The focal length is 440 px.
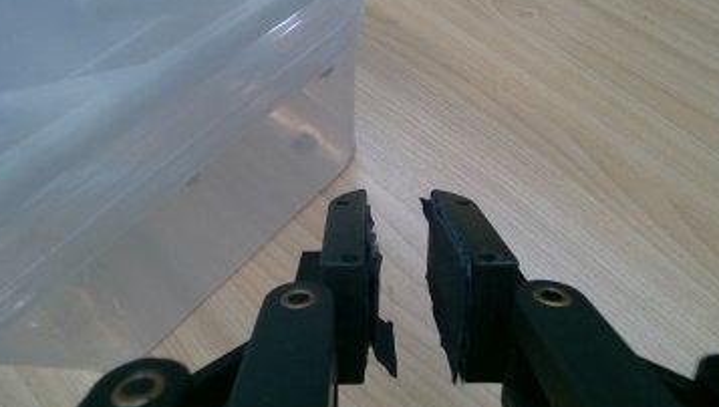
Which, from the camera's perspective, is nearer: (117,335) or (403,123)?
(117,335)

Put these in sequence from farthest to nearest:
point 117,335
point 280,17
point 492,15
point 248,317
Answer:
point 492,15 > point 248,317 > point 117,335 > point 280,17

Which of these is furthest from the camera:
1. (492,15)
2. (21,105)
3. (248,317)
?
(492,15)

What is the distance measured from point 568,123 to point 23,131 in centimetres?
24.5

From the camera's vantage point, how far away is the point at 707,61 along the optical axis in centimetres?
26.3

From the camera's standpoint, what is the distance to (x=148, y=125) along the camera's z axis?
112mm

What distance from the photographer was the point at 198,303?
0.20 metres

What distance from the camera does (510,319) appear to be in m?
0.07

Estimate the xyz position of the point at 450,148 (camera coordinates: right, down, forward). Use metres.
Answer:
(0.050, -0.030, 0.240)

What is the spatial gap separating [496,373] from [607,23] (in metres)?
0.28

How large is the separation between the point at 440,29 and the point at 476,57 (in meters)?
0.03

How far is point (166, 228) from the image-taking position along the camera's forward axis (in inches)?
6.05

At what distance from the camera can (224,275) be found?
0.672 ft

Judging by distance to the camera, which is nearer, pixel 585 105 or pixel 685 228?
pixel 685 228

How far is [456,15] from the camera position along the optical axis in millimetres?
283

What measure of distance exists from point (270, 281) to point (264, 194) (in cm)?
4.5

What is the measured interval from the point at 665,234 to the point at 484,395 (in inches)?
4.86

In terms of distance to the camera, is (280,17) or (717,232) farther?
(717,232)

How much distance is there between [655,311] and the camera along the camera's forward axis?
200mm

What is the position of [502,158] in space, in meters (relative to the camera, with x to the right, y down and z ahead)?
(0.077, -0.025, 0.237)

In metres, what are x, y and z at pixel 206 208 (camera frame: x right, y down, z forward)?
(-0.057, 0.002, 0.164)

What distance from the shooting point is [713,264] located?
8.25 inches

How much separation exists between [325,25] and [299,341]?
10.8 cm
